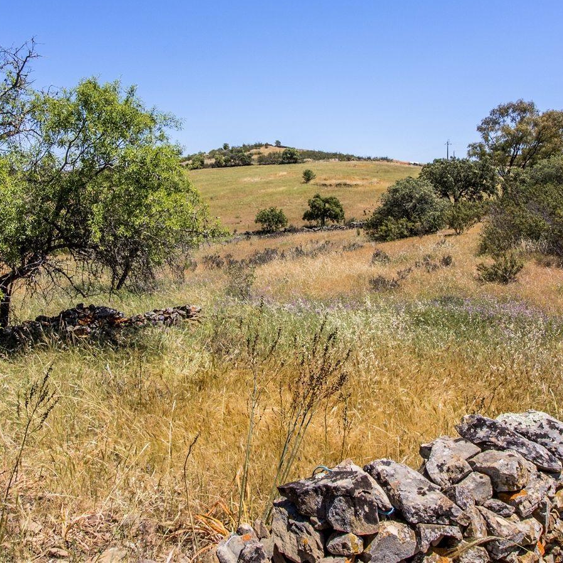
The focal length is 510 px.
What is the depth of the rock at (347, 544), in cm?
267.4
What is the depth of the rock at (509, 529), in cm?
281.8
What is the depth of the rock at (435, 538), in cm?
272.5
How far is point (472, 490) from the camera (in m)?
2.980
